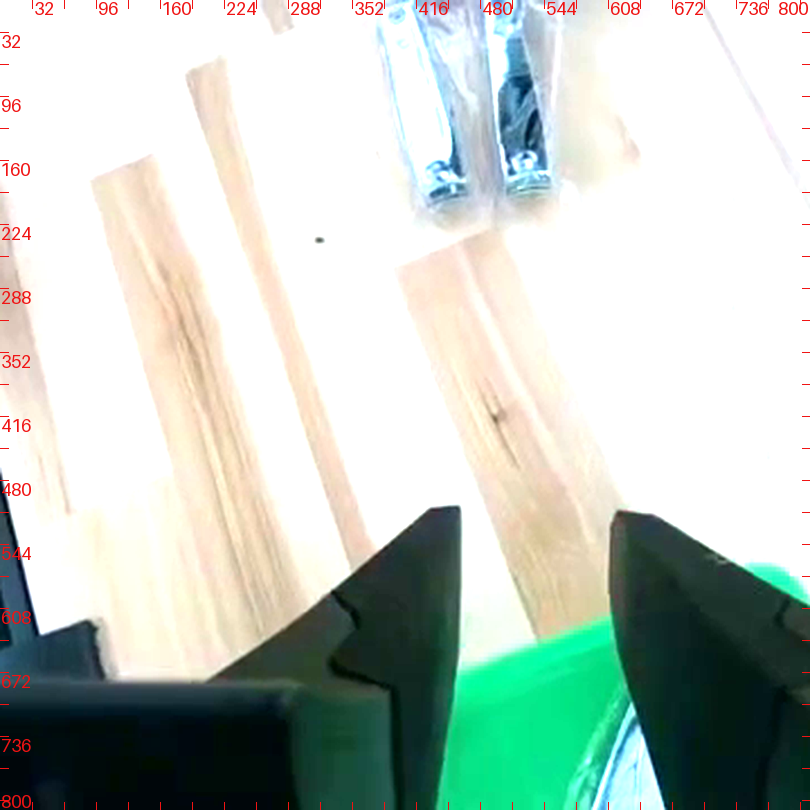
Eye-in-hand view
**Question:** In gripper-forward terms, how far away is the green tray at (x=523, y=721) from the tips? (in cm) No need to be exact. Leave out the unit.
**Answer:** 6

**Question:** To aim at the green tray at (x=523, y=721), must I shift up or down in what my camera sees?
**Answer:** down

